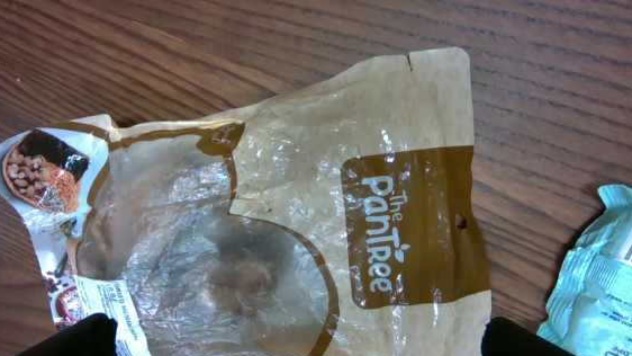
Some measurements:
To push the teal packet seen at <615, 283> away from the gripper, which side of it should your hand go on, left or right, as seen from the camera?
left
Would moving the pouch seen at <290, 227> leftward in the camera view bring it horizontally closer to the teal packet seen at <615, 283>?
no
